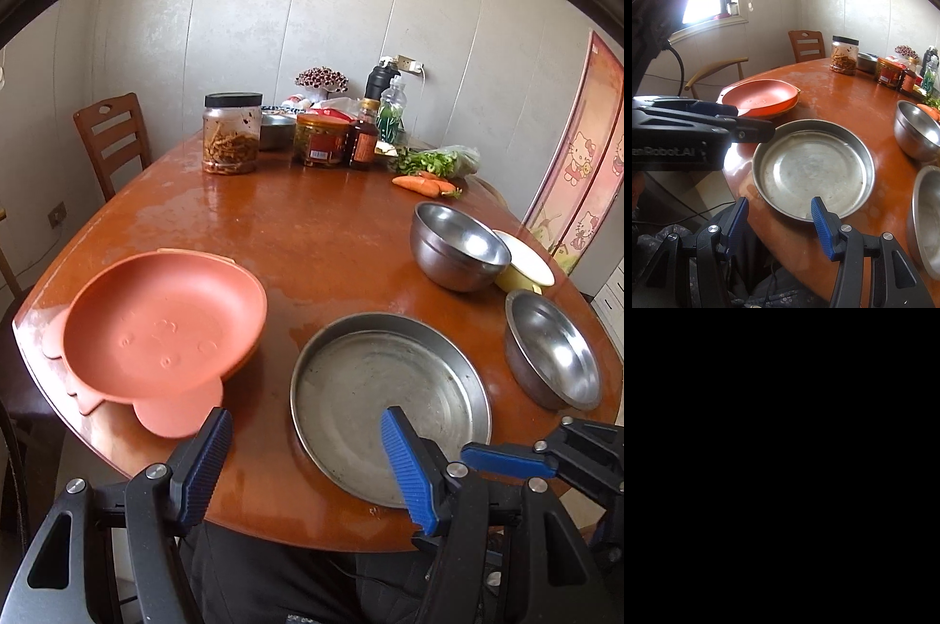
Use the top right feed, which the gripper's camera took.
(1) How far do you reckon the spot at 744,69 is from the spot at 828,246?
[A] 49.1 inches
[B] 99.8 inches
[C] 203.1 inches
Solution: [A] 49.1 inches
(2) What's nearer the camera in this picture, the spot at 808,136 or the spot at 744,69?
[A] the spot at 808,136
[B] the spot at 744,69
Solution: [A] the spot at 808,136
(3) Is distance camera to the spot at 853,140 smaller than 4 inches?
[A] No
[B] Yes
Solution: [A] No
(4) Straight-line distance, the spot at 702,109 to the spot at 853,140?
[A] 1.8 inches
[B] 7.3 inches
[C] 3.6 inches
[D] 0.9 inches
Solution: [B] 7.3 inches
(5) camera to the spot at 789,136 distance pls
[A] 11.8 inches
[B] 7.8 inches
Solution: [B] 7.8 inches
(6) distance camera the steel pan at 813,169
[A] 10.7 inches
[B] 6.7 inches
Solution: [B] 6.7 inches
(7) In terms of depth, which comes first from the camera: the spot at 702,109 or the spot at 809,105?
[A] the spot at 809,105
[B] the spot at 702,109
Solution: [B] the spot at 702,109
